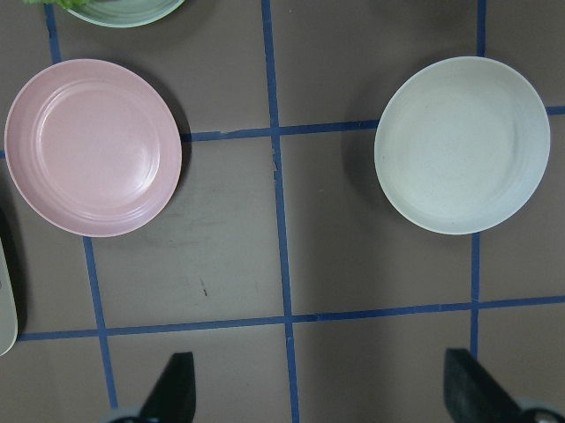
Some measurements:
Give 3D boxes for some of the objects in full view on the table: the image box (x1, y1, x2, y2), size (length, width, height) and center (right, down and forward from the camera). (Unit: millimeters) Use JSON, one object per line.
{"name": "pink plate", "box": [4, 59, 182, 237], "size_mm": [197, 194, 17], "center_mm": [-220, -71, 481]}
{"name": "white plate", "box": [374, 57, 550, 234], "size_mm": [195, 193, 24], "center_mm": [206, -74, 479]}

